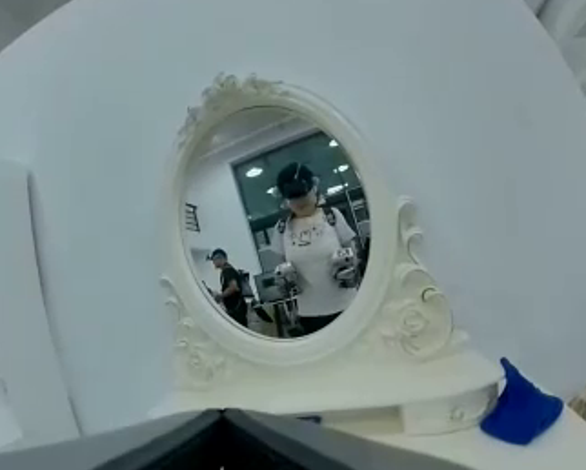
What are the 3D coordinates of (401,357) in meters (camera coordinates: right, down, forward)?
(0.230, 0.242, 0.534)

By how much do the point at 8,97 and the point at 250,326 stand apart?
1972mm

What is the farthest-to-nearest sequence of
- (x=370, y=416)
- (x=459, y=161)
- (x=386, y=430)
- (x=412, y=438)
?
(x=459, y=161) → (x=370, y=416) → (x=386, y=430) → (x=412, y=438)

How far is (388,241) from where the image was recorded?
566 millimetres

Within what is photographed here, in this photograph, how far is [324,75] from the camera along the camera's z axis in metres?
0.63

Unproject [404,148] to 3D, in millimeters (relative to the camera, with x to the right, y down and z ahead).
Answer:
(240, -183, 587)

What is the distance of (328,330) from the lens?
1.928 feet

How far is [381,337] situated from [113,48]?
127.7 centimetres

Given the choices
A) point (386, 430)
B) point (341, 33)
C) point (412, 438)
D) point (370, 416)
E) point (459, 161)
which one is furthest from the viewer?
point (341, 33)

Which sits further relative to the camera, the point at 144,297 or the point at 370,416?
the point at 144,297

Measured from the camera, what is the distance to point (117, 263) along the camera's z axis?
727 mm

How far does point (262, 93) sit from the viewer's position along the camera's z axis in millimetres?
632

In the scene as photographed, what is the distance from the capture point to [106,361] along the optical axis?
0.71 m

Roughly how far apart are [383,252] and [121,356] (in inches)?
31.93

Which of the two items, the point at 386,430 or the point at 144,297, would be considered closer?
the point at 386,430

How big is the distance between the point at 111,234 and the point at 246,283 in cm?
48.1

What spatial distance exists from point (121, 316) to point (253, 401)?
0.51 meters

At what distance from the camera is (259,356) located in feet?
1.94

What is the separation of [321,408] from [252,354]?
8.29 inches

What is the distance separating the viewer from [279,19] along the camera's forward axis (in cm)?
67.2

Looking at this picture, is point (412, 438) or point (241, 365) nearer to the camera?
point (412, 438)

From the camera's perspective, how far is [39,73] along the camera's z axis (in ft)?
3.14

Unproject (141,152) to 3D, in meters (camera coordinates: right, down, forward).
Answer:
(-0.442, -0.264, 0.734)
